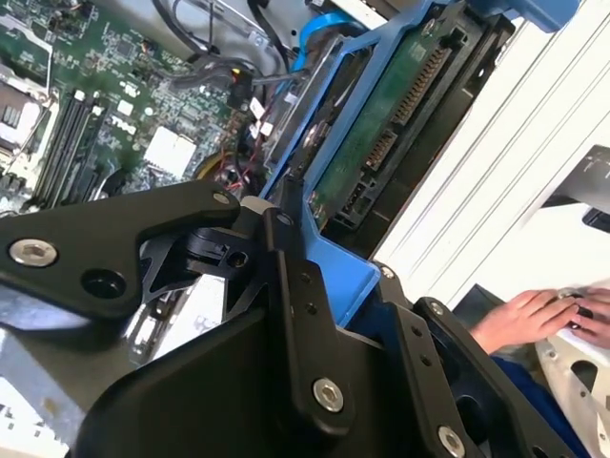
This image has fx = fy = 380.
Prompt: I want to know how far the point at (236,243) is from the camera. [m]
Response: ~0.108 m

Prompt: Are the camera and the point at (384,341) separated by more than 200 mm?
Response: no

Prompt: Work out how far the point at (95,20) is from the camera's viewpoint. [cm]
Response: ~37.7 cm

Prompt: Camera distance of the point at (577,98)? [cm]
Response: ~46.4 cm

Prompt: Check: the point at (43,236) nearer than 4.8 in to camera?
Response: yes

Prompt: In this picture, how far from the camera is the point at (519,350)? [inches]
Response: ~38.6 in

